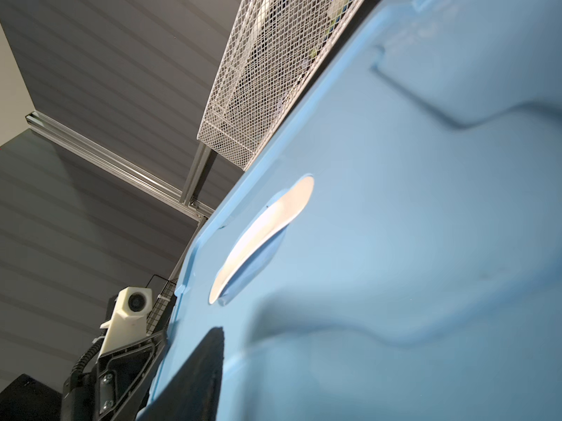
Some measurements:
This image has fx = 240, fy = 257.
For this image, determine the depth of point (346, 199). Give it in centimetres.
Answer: around 8.9 centimeters
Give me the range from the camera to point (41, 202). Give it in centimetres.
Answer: around 64.3 centimeters
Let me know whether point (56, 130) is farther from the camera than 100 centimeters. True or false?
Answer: false
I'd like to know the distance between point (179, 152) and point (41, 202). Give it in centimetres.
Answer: around 38.5 centimeters
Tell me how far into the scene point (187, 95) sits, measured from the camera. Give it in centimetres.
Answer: around 50.8 centimeters
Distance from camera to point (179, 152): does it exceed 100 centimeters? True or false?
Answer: false
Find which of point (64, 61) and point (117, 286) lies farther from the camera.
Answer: point (117, 286)
